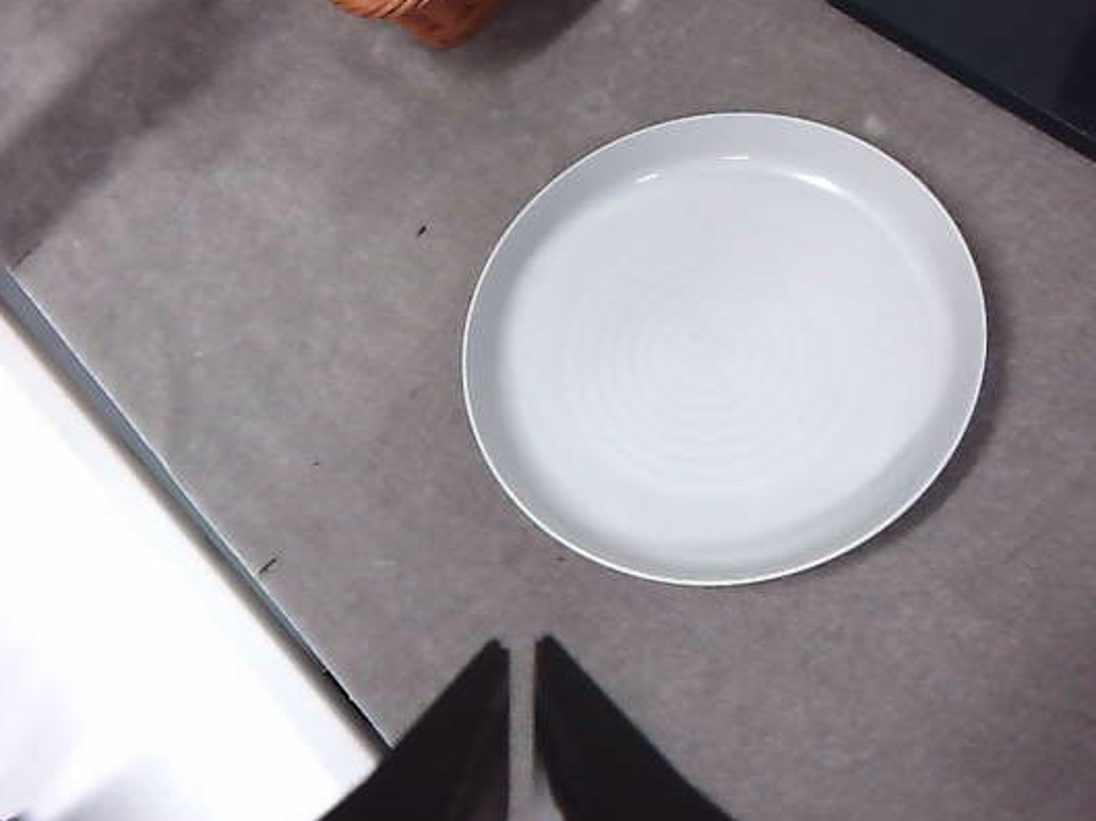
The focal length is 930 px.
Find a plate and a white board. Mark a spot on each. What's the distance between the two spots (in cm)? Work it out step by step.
Plate: pixel (542, 242), depth ~ 37.9 cm
White board: pixel (69, 637), depth ~ 38.9 cm
Gap in the image plane ~ 25.5 cm
Depth gap = 38.9 - 37.9 = 1.0 cm
Distance = sqrt(gap in the image plane**2 + depth gap**2) = sqrt(25.5**2 + 1.0**2) = 25.5 cm
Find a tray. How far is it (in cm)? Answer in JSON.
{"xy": [1018, 38], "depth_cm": 35.6}
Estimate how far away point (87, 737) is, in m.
0.372
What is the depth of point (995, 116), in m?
0.353
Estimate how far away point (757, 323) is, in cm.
34.9
